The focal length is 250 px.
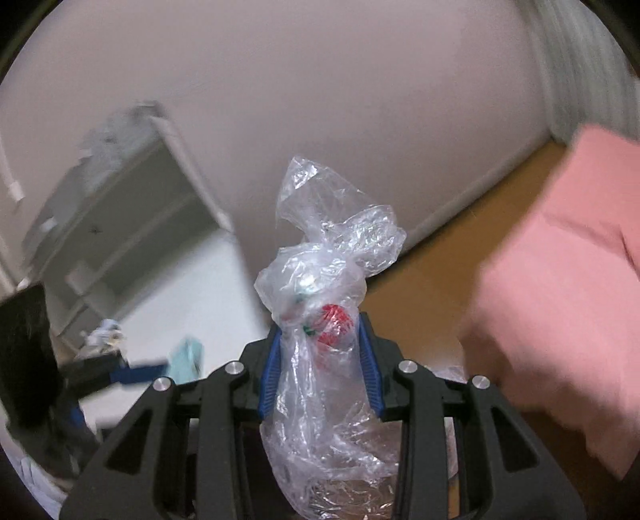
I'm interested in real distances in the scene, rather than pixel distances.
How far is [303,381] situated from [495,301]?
0.44 meters

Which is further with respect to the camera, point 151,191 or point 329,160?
point 329,160

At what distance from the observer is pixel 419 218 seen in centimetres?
104.6

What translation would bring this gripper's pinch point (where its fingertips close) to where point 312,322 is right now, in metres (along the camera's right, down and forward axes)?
(-0.006, -0.006, -0.006)

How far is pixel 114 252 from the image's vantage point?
56.1cm

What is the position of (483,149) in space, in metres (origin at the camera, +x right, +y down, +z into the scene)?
(0.859, -0.607, 1.013)

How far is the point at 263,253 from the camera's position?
82.2 centimetres

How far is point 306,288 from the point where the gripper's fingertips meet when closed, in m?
0.03

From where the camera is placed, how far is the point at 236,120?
0.58 m

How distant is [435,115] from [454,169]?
0.29 m

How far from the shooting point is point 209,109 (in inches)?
20.71

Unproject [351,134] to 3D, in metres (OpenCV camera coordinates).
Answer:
(0.096, -0.427, 0.738)

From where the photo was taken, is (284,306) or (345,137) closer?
(284,306)

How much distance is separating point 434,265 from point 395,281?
0.20m

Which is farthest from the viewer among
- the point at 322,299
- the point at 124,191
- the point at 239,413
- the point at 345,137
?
the point at 345,137

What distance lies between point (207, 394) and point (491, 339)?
0.49m

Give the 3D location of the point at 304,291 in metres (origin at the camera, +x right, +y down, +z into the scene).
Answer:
(-0.010, 0.016, 0.132)

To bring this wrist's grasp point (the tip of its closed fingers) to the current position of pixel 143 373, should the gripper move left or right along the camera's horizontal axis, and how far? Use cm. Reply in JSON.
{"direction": "left", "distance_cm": 15.8}

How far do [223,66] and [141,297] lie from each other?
0.68 metres

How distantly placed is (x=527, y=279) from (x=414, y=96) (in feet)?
2.54

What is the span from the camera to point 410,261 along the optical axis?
1.12m

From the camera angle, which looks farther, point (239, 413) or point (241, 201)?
point (241, 201)

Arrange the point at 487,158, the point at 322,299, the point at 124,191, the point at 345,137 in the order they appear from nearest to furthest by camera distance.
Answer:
1. the point at 322,299
2. the point at 124,191
3. the point at 345,137
4. the point at 487,158

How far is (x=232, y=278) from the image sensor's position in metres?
0.41

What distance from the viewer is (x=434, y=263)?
3.423 feet

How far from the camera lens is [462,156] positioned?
0.98 m

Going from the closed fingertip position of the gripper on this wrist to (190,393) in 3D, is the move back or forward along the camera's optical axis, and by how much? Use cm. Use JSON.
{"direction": "back", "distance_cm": 6.2}
